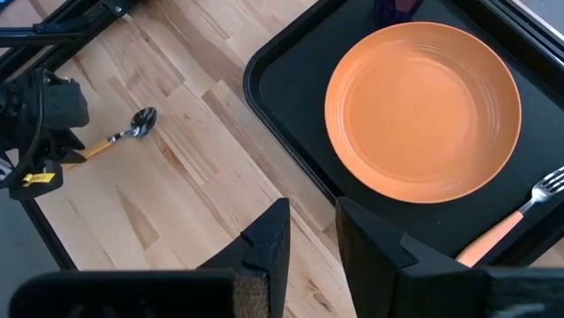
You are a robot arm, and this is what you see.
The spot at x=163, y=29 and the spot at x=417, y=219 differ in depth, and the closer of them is the spot at x=417, y=219.
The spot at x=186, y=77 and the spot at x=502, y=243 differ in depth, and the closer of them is the spot at x=502, y=243.
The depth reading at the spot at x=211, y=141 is 45.3 centimeters.
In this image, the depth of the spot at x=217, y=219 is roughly 43.2 centimeters.
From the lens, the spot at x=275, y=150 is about 43.6 centimeters away.
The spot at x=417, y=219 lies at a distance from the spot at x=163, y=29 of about 50.3 centimeters.
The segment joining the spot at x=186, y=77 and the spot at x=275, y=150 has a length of 19.3 centimeters.
